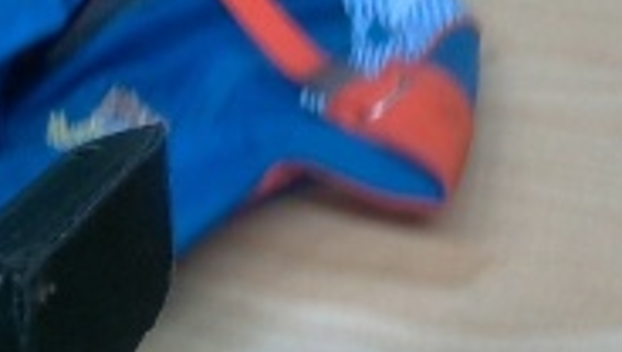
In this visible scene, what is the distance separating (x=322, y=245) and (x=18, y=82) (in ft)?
0.429

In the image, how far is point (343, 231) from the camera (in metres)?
0.236

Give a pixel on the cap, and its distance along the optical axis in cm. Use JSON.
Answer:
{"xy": [126, 69], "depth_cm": 27.8}

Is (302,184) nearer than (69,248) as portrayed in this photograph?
No

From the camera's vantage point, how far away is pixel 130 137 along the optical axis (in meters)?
0.093

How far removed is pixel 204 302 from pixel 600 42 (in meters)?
0.185

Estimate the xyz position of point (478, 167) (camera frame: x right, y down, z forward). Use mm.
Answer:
(58, -3, 248)

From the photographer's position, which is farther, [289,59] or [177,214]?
[289,59]

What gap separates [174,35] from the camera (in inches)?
11.15

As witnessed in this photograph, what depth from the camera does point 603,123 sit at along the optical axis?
256 mm

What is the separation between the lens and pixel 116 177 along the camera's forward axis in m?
0.083

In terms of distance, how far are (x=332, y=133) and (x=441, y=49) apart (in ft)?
0.177

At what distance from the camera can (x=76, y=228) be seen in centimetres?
7.4

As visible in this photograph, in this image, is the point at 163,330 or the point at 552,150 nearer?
the point at 163,330

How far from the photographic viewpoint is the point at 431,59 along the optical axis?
24.4 cm

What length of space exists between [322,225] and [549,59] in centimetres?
11.8

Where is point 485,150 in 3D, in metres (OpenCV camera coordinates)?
(0.061, -0.009, 0.253)

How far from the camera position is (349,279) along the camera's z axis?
8.83 inches
